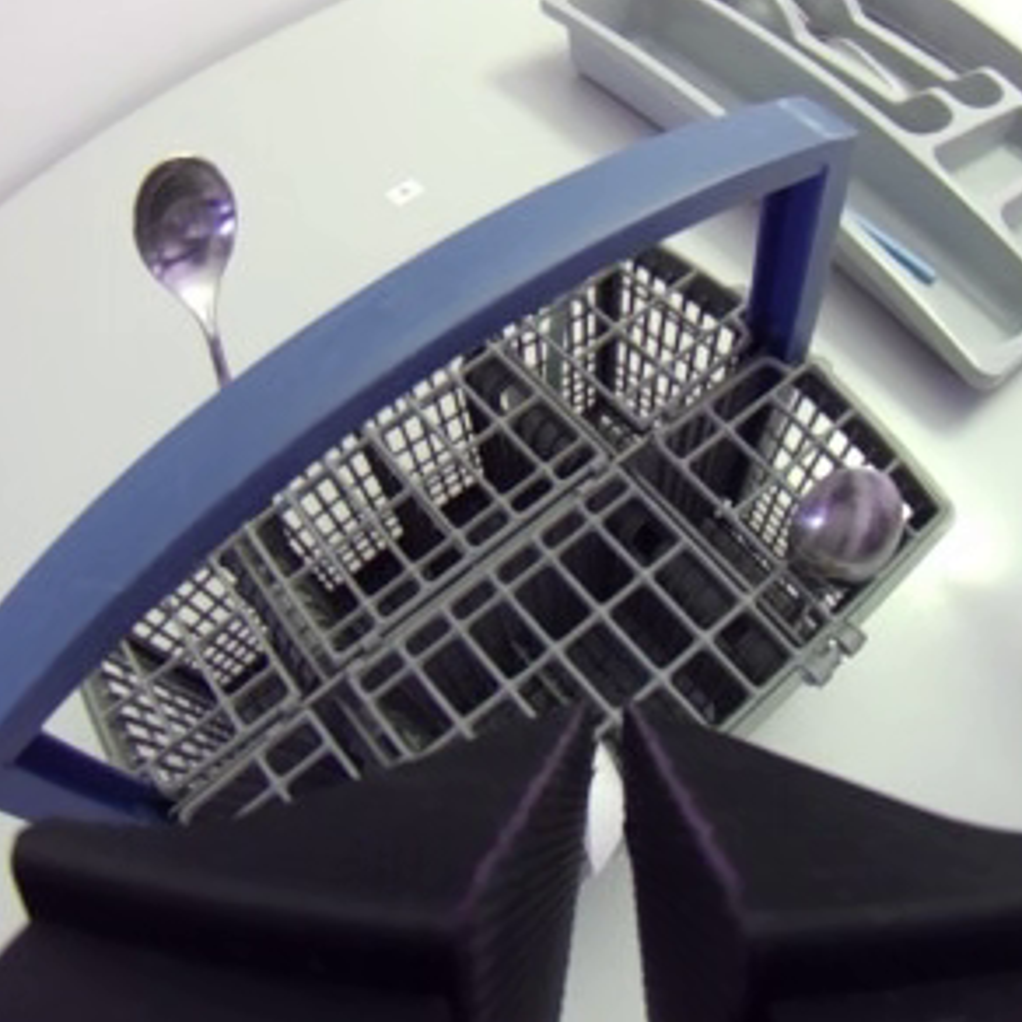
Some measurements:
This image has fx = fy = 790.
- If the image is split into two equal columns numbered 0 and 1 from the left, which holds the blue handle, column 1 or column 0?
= column 1
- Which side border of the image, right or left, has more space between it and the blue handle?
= left
